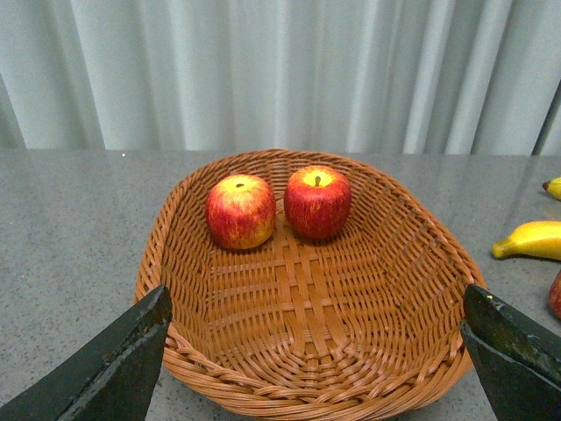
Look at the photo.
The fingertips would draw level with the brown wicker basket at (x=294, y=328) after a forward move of 4.3 in.
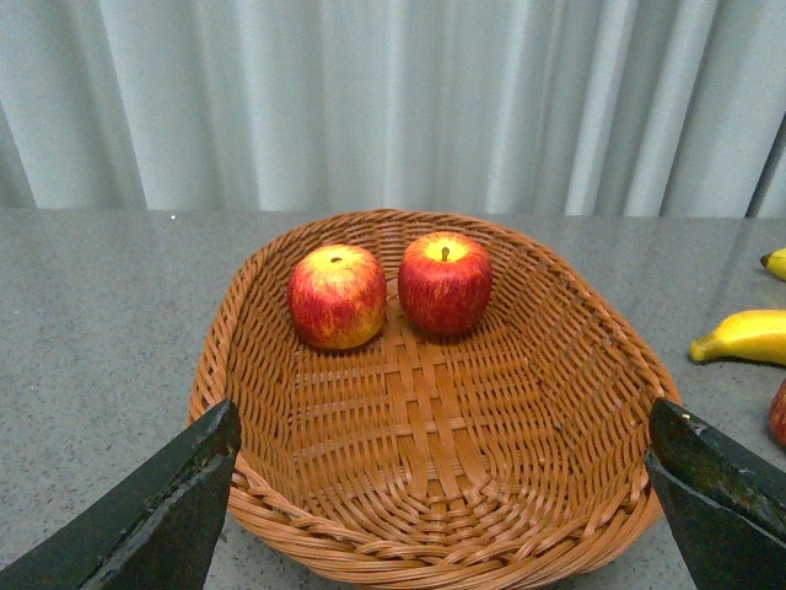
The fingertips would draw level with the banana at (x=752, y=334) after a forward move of 8.7 in.
